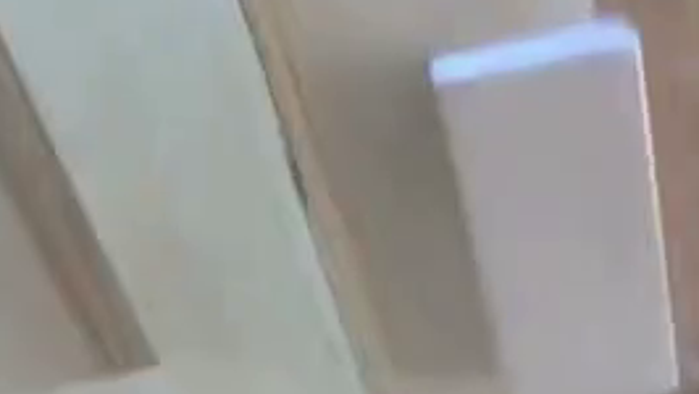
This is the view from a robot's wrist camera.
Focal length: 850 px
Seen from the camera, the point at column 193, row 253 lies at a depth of 0.154 m.
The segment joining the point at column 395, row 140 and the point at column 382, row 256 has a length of 0.021 m.
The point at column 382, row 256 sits 0.150 m from the camera.
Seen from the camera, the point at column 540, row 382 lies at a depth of 0.139 m.
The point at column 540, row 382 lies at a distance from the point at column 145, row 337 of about 0.072 m.
